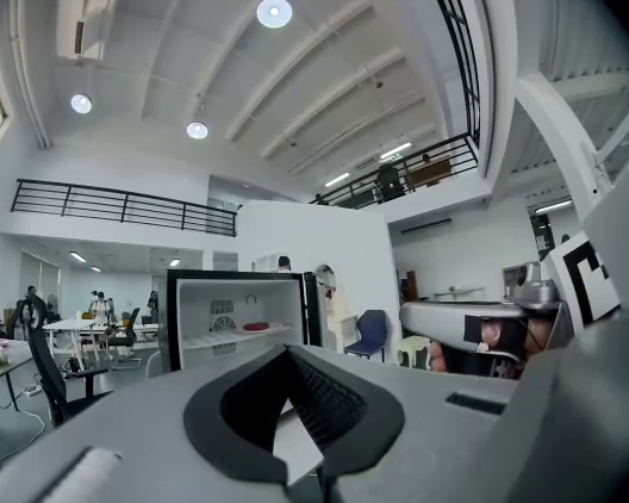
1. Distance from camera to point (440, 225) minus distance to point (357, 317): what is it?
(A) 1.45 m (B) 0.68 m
A
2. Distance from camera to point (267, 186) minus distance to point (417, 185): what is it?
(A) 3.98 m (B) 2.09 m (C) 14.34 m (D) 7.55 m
B
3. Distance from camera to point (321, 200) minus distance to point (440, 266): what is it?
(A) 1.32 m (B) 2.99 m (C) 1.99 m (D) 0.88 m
A
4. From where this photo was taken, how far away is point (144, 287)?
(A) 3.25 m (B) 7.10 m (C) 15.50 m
A
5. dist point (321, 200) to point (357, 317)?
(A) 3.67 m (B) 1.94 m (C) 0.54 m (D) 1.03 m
A
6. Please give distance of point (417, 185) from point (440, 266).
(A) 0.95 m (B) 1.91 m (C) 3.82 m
B
